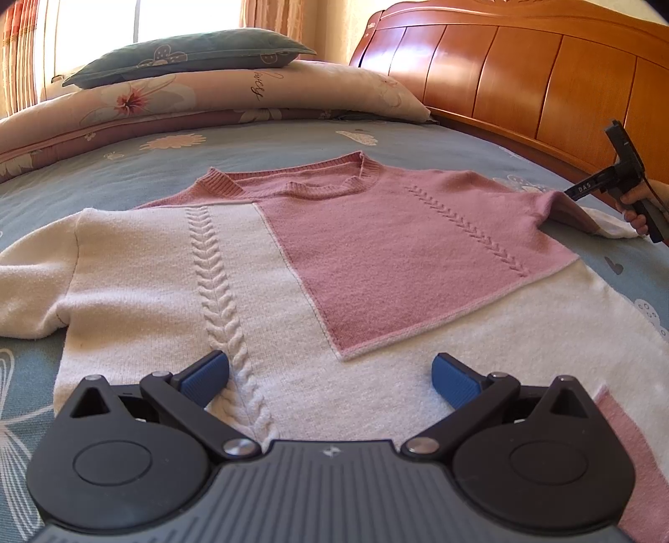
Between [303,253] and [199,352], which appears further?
[303,253]

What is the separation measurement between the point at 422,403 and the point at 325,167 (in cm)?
32.5

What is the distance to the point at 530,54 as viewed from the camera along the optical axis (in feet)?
1.997

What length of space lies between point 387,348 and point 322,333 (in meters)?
0.035

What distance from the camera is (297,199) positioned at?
297 millimetres

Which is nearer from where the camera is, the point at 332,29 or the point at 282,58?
the point at 282,58

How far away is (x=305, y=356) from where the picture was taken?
0.495ft

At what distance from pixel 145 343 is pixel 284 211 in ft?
0.561

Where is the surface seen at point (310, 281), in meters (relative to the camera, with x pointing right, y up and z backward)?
(-0.013, 0.000, -0.198)

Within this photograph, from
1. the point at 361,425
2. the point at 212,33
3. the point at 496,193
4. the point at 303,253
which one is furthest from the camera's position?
the point at 212,33

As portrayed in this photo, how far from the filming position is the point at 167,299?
17.2cm

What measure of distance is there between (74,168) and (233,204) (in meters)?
0.480

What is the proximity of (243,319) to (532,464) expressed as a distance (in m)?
0.153

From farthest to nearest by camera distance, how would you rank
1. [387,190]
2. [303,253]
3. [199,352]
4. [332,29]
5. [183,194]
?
[332,29] > [387,190] > [183,194] > [303,253] > [199,352]

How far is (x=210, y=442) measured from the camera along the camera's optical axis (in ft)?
0.200

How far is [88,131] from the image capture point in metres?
0.543

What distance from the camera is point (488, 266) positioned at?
0.226 metres

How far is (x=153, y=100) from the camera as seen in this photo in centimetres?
57.5

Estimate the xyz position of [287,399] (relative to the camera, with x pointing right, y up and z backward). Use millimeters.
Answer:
(-19, -52, -130)

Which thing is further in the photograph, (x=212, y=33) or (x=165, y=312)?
(x=212, y=33)

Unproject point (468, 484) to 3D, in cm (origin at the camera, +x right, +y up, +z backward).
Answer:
(2.5, -3.8, -4.4)

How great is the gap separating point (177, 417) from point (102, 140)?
0.840m

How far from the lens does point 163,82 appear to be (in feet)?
1.882
